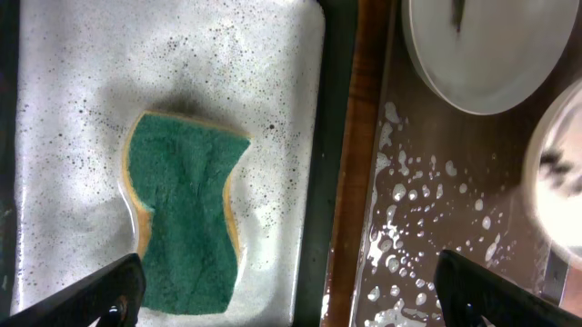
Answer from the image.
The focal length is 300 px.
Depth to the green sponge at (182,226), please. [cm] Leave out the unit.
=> 17.0
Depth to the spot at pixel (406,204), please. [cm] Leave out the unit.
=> 26.7
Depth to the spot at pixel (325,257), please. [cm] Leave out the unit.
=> 21.1
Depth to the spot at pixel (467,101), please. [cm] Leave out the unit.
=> 27.5
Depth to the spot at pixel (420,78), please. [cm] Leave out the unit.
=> 25.5
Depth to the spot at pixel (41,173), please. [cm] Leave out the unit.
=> 16.6
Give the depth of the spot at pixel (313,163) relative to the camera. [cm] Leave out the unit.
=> 22.1
